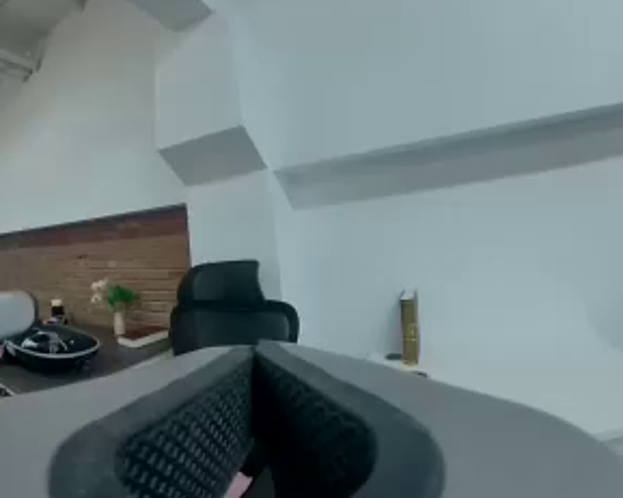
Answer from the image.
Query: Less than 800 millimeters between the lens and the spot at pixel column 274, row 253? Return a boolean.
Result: false
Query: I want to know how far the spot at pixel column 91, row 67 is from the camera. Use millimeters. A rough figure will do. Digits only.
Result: 1568
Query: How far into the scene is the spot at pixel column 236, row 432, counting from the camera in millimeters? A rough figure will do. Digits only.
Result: 93
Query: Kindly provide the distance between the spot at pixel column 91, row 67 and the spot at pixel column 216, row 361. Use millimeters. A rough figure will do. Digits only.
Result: 2316
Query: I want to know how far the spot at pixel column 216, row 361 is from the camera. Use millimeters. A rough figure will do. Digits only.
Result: 94
